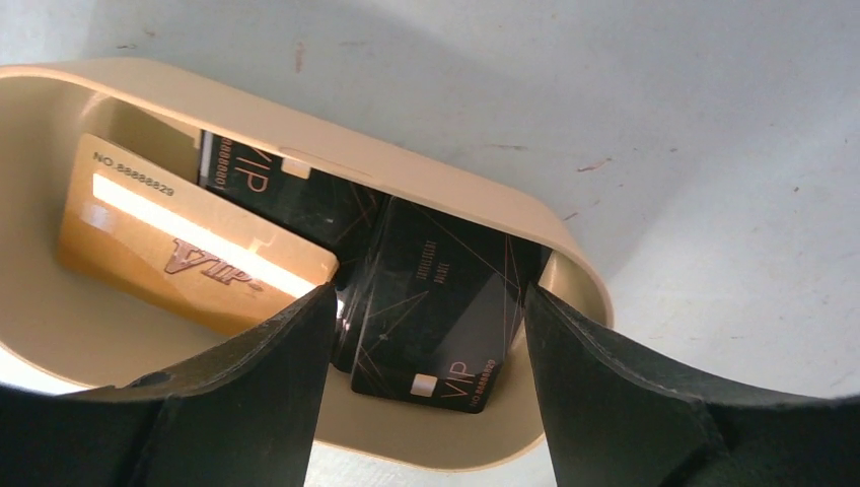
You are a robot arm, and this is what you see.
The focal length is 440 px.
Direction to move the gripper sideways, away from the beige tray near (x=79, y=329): right.
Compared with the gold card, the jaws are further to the right in the image.
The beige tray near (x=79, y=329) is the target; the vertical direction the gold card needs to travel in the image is down.
